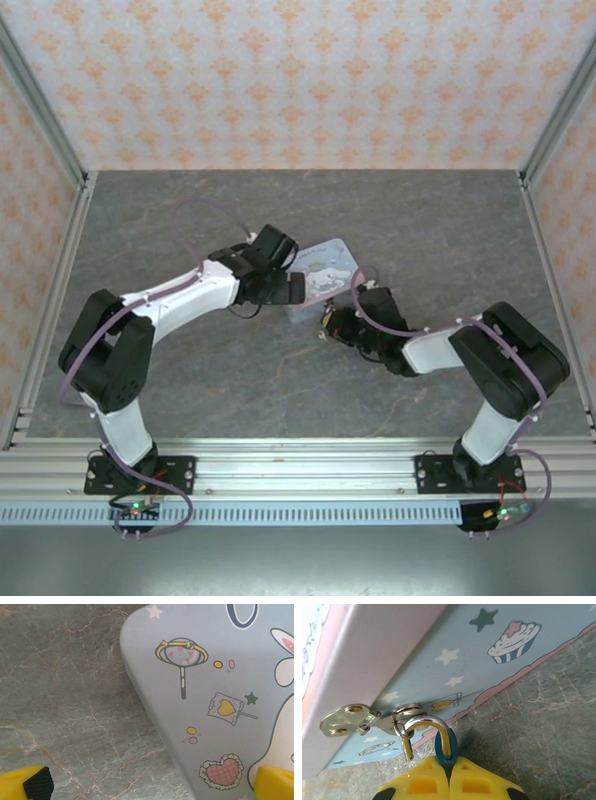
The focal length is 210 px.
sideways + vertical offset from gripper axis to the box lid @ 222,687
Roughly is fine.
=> 30 millimeters to the right, 36 millimeters up
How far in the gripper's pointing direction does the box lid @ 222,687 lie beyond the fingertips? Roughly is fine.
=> 16 millimeters
